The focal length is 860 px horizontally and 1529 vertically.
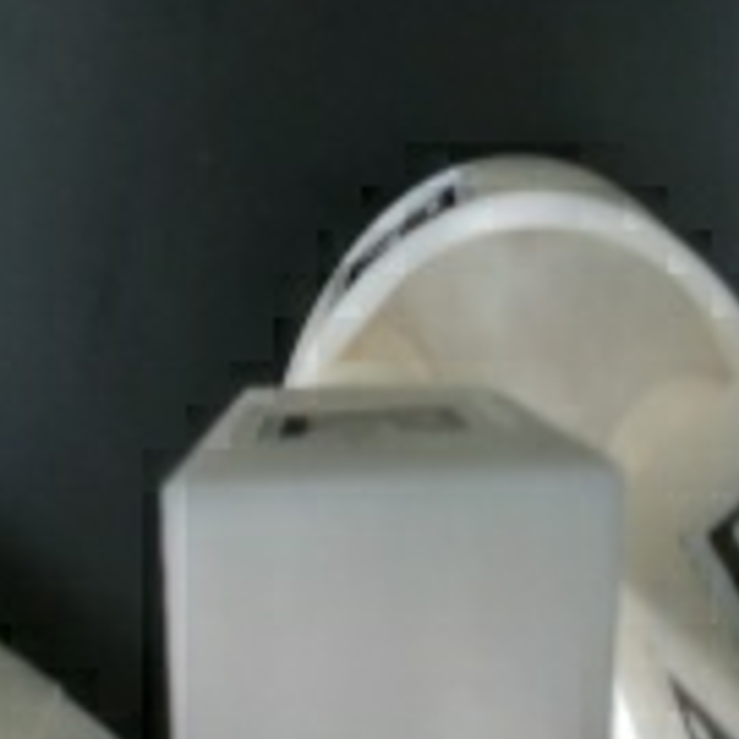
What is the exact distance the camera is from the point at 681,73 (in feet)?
0.534

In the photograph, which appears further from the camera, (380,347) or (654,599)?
(380,347)

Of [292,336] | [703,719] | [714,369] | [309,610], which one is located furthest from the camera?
[292,336]

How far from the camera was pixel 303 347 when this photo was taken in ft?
0.539

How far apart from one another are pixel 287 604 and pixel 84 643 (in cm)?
12.4

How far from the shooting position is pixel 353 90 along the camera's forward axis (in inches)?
6.50

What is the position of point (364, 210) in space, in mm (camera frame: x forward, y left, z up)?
(168, 1, 17)

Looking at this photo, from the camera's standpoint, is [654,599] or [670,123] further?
[670,123]

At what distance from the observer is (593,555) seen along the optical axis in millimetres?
74

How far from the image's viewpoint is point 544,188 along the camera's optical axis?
0.144m

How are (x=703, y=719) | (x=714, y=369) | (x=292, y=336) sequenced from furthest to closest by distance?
(x=292, y=336) > (x=714, y=369) > (x=703, y=719)

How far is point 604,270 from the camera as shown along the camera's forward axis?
15.3cm

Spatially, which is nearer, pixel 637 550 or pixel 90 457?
pixel 637 550

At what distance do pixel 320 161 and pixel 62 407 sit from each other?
6.1cm

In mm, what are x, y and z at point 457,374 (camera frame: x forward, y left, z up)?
(164, -17, -1)

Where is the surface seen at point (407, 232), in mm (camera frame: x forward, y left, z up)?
(148, -7, 13)

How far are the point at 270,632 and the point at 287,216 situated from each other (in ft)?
0.330

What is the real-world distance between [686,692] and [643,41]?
7.3cm

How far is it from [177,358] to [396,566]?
0.358 ft

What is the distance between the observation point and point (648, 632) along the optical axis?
125mm

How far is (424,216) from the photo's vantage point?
150mm

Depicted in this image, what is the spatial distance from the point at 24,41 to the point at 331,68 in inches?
2.37

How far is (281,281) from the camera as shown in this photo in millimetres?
171
